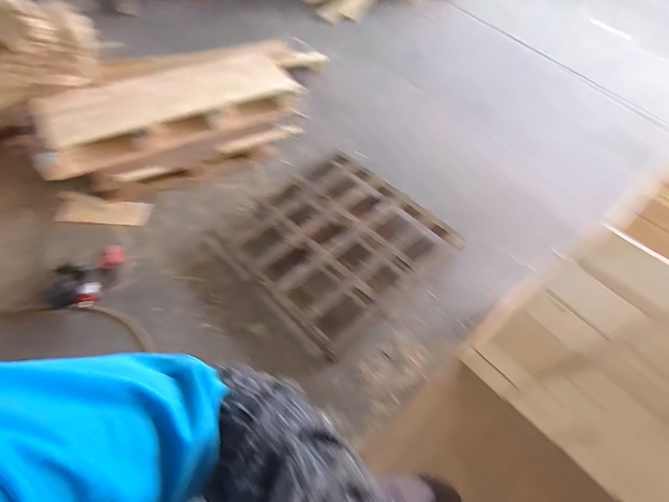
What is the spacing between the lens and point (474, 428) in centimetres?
121.0

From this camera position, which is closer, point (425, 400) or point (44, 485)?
point (44, 485)

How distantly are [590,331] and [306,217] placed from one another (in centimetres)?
131.1

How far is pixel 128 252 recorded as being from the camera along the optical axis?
67.02 inches

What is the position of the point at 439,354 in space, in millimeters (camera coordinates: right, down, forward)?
(418, 414, 1364)

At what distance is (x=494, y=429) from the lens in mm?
1199

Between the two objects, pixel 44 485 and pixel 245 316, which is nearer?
pixel 44 485

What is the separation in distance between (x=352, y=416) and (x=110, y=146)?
5.790 feet

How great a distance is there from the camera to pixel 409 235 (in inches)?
65.91

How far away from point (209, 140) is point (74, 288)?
1.016 metres

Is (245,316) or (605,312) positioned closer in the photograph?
(605,312)

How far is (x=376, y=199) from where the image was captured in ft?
6.300

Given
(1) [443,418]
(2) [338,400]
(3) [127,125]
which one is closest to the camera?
(1) [443,418]

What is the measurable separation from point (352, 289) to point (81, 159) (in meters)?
1.519

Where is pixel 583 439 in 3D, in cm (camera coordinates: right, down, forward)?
(78.1, 59.0, 107.2)

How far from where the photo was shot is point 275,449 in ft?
0.741

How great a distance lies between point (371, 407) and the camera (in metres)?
1.381

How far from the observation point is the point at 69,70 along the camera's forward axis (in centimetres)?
204.6

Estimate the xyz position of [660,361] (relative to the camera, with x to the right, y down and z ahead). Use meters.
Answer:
(0.753, 0.255, 0.789)

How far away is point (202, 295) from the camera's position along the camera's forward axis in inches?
62.97

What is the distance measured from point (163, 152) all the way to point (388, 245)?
4.347 ft

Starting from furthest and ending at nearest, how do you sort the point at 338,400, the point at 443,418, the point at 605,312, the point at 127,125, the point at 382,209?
1. the point at 127,125
2. the point at 382,209
3. the point at 338,400
4. the point at 443,418
5. the point at 605,312

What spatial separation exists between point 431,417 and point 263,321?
0.799m
